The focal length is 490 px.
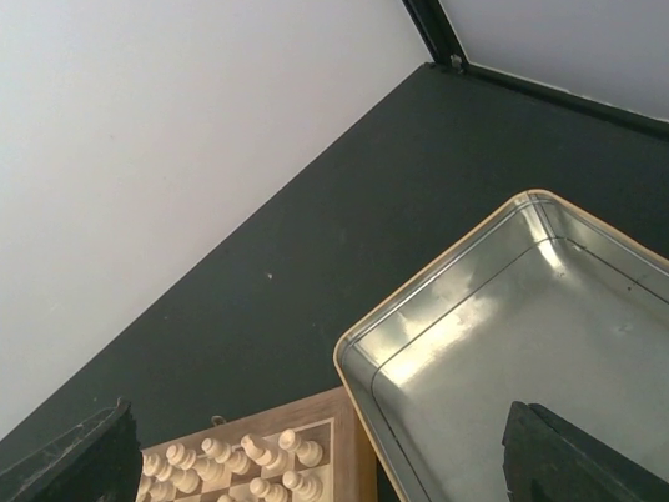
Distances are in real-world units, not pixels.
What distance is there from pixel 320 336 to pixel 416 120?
28.8cm

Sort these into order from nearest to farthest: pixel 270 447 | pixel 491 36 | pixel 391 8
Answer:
pixel 270 447 → pixel 491 36 → pixel 391 8

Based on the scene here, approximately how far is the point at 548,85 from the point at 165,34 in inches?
16.74

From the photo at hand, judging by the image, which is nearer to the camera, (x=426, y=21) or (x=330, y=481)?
(x=330, y=481)

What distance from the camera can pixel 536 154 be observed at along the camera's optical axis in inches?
17.18

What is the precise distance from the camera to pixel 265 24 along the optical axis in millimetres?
582

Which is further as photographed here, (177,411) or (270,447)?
(177,411)

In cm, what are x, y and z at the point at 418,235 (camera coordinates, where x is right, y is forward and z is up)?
(7.6, 45.2, 1.4)

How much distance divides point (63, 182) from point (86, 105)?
0.102 metres

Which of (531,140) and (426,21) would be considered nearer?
(531,140)

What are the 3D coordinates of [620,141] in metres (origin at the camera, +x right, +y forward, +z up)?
(0.225, 0.396, 0.086)

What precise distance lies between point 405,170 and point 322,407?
275 mm

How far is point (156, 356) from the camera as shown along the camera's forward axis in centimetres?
58.6

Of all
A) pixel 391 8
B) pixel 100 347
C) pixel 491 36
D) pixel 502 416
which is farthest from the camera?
pixel 100 347

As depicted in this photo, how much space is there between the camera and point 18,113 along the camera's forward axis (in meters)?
0.533

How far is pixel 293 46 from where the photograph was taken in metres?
0.605

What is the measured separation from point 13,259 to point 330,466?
1.701 ft

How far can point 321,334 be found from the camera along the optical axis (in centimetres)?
44.4

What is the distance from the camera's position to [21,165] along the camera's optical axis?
559 millimetres

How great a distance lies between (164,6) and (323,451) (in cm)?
49.2

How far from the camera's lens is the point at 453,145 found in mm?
508

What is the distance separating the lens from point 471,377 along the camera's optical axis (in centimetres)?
33.5

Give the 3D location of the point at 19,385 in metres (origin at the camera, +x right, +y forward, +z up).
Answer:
(-0.471, 0.693, -0.201)
